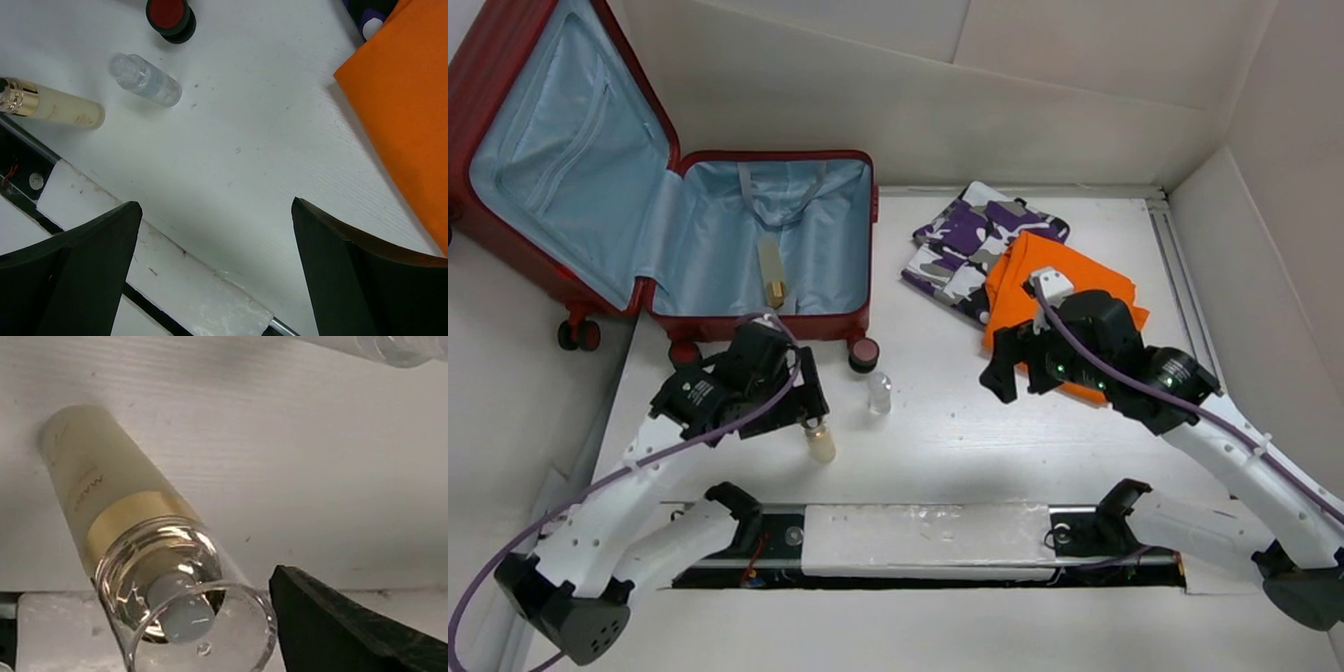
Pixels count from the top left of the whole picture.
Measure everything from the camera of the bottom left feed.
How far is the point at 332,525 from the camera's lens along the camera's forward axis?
0.366m

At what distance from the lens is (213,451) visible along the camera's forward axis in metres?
0.307

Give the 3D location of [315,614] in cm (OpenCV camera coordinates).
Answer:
(1.9, 2.3, 11.6)

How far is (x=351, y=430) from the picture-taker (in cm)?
34.0

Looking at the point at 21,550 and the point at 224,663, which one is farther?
the point at 21,550

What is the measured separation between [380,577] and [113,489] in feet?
0.901

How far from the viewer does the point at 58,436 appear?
0.793ft

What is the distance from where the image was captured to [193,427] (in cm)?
29.6

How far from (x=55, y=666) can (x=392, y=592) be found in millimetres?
245

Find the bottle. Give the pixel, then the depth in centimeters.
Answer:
[139, 551], 14.9 centimeters

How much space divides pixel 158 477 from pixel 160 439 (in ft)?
0.331

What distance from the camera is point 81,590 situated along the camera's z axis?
0.308 m

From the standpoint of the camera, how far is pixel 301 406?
0.319m

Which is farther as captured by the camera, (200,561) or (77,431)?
(77,431)

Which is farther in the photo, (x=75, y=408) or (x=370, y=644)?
(x=75, y=408)

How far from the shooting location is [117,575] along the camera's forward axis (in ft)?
0.488

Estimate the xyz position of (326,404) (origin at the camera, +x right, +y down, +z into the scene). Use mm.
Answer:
(58, -57, 326)

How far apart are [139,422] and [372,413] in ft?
0.476
